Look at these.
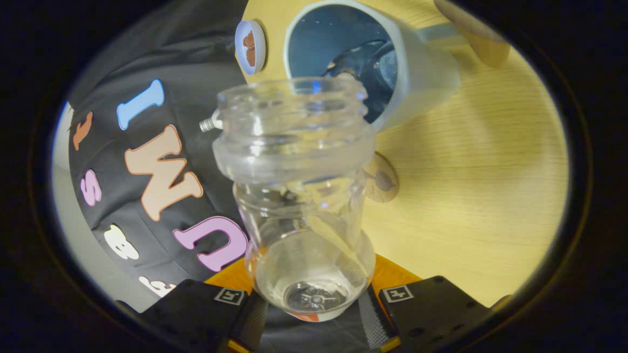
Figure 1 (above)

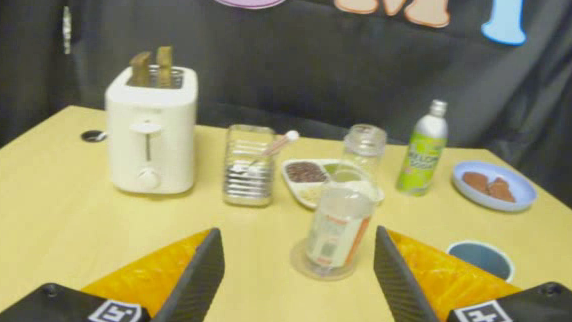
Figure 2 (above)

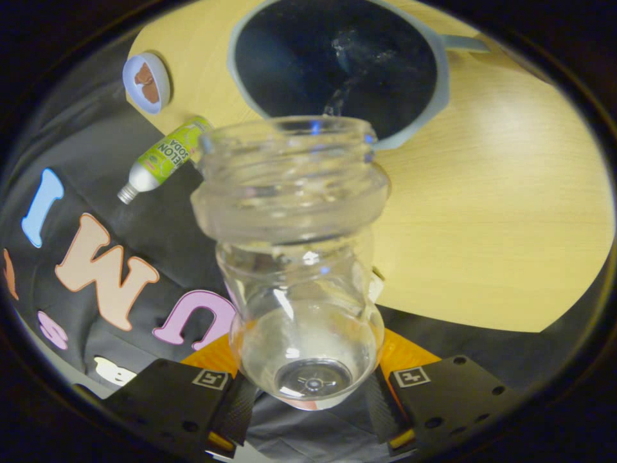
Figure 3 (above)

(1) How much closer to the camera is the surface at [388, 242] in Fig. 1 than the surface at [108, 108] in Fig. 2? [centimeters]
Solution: 6.0 cm.
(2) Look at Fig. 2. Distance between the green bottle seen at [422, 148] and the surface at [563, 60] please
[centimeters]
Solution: 86.8 cm.
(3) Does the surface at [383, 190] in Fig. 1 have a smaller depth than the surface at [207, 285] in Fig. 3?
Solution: Yes.
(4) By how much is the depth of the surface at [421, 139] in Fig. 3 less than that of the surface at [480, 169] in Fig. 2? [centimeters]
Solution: 49.2 cm.
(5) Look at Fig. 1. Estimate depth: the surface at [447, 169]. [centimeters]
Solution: 13.7 cm.
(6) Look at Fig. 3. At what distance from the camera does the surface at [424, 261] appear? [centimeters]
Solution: 31.0 cm.
